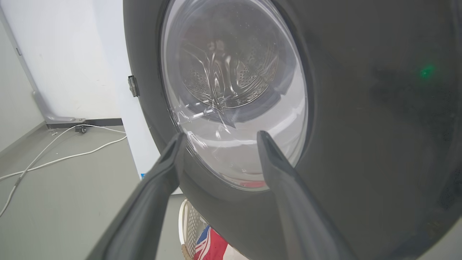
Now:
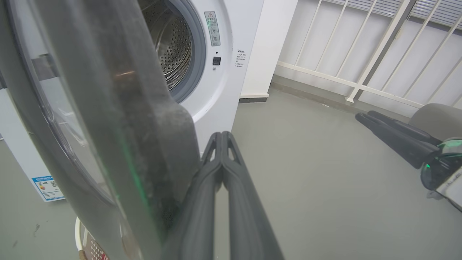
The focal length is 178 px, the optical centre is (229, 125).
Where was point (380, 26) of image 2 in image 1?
out of view
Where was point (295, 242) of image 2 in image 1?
out of view
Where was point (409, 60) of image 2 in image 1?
out of view
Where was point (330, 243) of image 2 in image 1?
out of view
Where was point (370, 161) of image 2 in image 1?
out of view
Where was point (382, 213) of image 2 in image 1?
out of view
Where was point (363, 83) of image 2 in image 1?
out of view
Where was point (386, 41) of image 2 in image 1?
out of view
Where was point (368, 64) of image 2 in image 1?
out of view
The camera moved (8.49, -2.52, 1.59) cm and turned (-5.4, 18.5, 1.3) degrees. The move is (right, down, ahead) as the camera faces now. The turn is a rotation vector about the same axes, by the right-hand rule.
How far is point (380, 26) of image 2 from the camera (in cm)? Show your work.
Match in image 1: out of view, so can't triangulate
Estimated depth: about 134.1 cm
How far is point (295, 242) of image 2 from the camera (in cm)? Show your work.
Match in image 1: out of view, so can't triangulate
Estimated depth: about 59.7 cm
